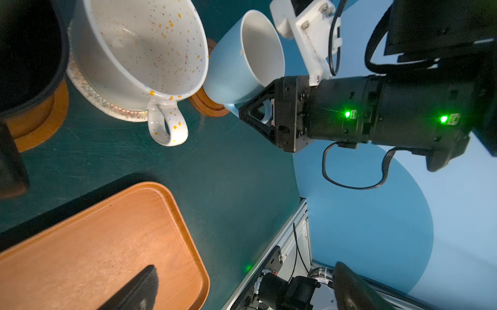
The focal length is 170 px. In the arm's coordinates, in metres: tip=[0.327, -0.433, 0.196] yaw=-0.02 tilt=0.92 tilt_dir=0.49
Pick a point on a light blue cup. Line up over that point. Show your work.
Light blue cup: pixel (239, 55)
Going straight down, the gripper lands at: (131, 208)
Gap right in the picture ≈ 0.078 m
Gap up in the picture ≈ 0.161 m
Picture right, in the arm's axes = (cos(yaw), sin(yaw)) = (cos(-0.02), sin(-0.02)) = (1.000, -0.020)
Picture up, in the arm's axes = (-sin(yaw), cos(yaw)) = (0.020, 1.000)
Move = gap right × picture right + gap up × picture up = 0.078 × (1.000, -0.020) + 0.161 × (0.020, 1.000) = (0.081, 0.159) m
New position = tip + move = (0.327, -0.433) + (0.081, 0.159) = (0.408, -0.274) m
Distance to move = √(0.081² + 0.159²) = 0.178 m
Lined up before moving (within 0.02 m)? 0.178 ≥ 0.02, so no
